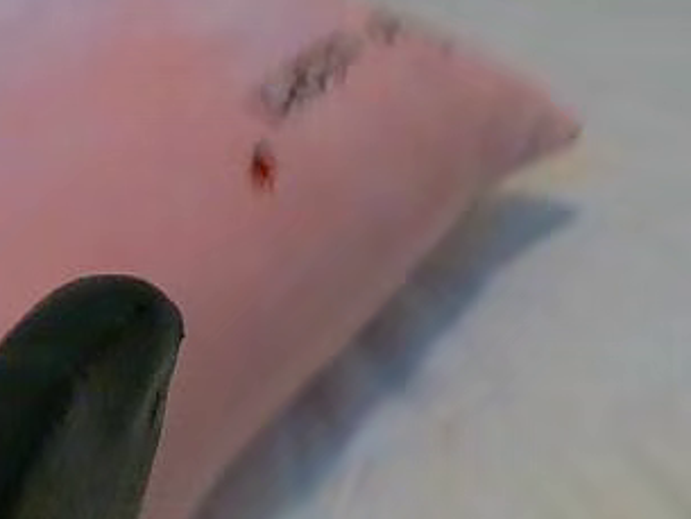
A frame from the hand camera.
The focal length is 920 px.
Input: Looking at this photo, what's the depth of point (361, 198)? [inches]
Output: 11.9
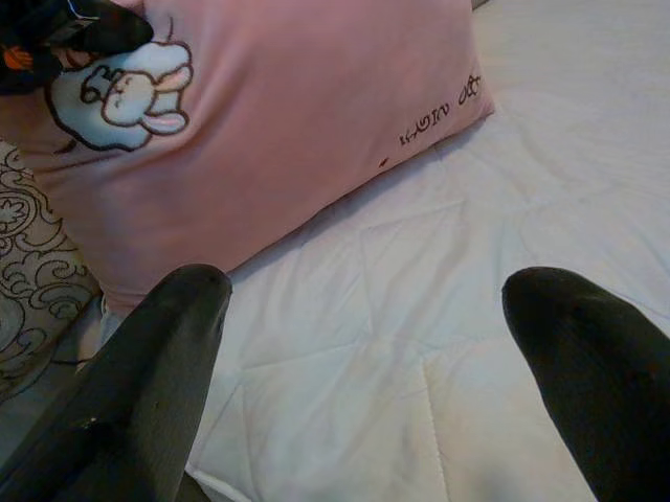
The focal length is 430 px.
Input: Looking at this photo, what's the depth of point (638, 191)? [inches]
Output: 11.7
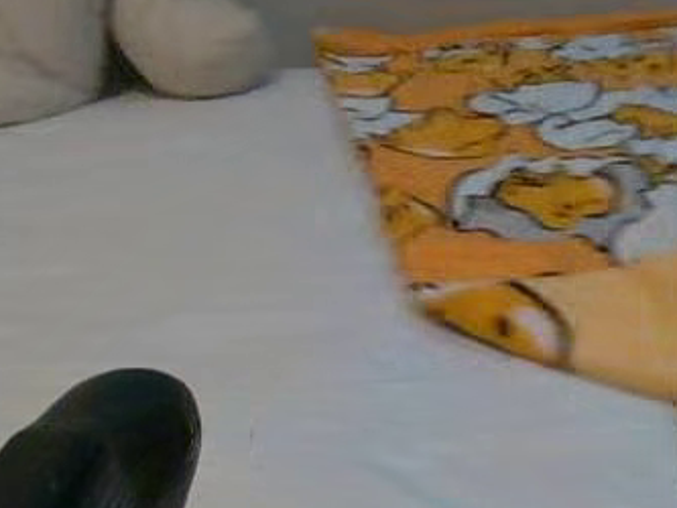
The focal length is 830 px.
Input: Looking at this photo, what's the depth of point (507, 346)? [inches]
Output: 19.9
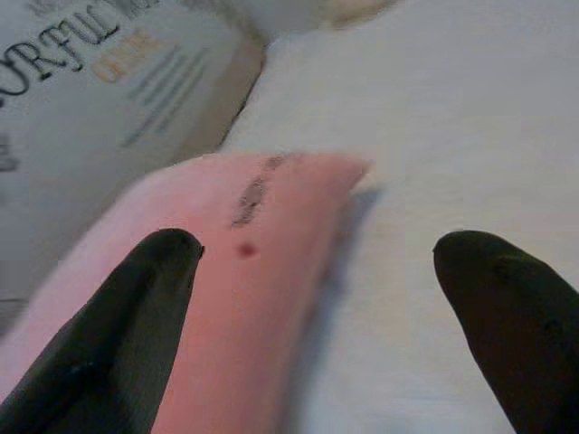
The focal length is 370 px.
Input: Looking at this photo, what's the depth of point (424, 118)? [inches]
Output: 18.2
